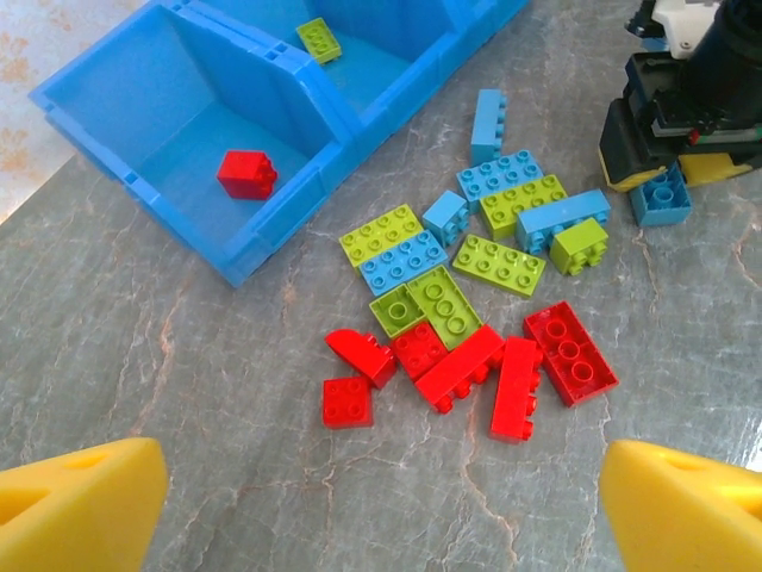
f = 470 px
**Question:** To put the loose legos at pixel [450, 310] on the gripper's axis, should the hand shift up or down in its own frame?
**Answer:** Down

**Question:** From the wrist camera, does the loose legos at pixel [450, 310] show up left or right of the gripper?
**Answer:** Right

